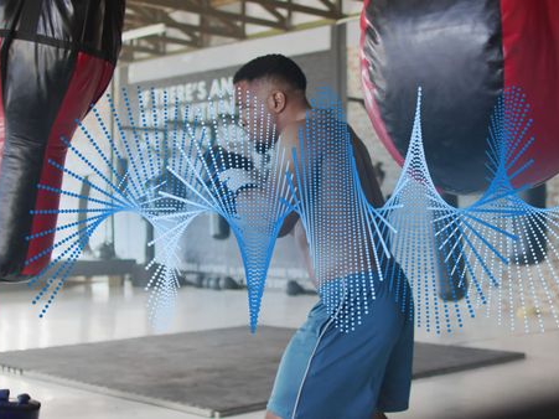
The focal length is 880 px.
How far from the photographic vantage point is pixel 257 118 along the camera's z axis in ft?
6.60

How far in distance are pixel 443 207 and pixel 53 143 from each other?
2.44 feet

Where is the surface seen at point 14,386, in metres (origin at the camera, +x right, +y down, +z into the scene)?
(-1.38, 0.92, 4.65)

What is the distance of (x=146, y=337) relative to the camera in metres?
6.38

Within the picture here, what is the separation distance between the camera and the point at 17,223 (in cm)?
165

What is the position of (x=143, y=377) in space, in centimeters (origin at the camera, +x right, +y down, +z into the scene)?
(-73, 91, 477)

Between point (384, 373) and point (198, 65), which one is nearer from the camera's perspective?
point (384, 373)

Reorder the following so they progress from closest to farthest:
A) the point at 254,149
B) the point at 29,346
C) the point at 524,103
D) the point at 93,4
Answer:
the point at 524,103 → the point at 93,4 → the point at 254,149 → the point at 29,346

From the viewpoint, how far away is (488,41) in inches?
48.5

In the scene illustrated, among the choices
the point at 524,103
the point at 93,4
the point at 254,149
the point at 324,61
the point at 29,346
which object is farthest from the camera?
the point at 324,61

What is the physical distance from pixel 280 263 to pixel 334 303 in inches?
313

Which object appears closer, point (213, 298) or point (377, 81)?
point (377, 81)

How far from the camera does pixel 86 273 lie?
10171mm

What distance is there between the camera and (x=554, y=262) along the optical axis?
762 centimetres

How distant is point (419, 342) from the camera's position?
19.8ft

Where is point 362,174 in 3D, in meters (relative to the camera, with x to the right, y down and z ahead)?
(0.20, -0.08, 2.08)

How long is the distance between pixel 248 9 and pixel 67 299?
13.0 feet

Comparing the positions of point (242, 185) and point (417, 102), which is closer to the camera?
point (417, 102)

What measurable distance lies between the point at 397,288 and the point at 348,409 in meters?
0.32

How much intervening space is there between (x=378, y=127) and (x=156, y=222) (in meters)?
0.60

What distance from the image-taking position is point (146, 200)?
66.8 inches

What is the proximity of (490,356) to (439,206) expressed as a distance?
12.6 ft

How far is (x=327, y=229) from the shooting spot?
1.93 metres
